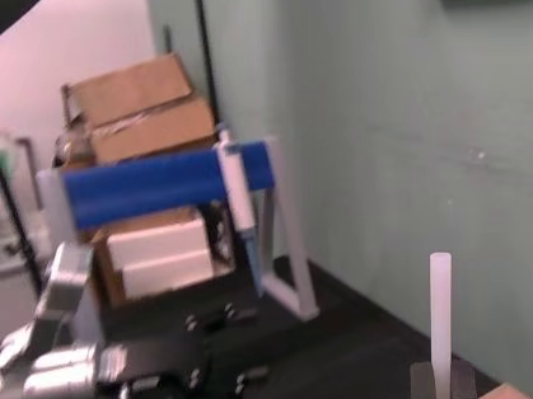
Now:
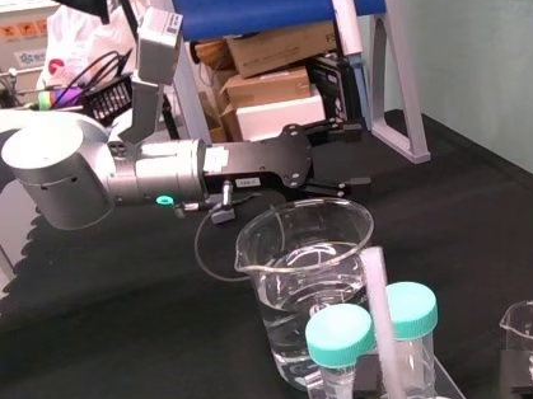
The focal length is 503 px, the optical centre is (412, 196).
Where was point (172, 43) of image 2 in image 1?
[82, 278]
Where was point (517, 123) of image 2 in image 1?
[397, 258]
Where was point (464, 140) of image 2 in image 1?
[349, 292]
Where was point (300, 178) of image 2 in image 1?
[200, 374]
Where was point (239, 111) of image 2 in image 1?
[111, 240]
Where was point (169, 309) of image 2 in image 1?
out of view
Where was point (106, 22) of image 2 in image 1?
out of view
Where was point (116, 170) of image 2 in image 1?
out of view
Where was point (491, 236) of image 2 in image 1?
out of view
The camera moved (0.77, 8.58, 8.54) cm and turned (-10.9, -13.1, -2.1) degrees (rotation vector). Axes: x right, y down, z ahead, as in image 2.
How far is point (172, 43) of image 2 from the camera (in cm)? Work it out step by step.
In image 1: (82, 278)
Lens distortion: small
Without the rotation = (82, 278) rotated by (10.9, 13.1, 2.1) degrees = (229, 169)
Shift in y = 169 - 43 = 126 px
Pixels from centre = 169 - 196 = -27 px
Depth = (focal length × move down - pixels from centre × move ahead) / shift = (503 × 8.58 - (-27) × 8.54) / 126 = (4315.74 - (-230.58)) / 126 = 4546.32 / 126 = 36.1 cm
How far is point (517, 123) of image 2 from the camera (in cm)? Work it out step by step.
In image 1: (397, 258)
Lens distortion: small
Without the rotation = (397, 258) rotated by (10.9, 13.1, 2.1) degrees = (513, 163)
Shift in y = 163 - 123 = 40 px
Pixels from centre = 163 - 196 = -33 px
Depth = (focal length × move down - pixels from centre × move ahead) / shift = (503 × 8.58 - (-33) × 8.54) / 40 = (4315.74 - (-281.82)) / 40 = 4597.56 / 40 = 114.9 cm
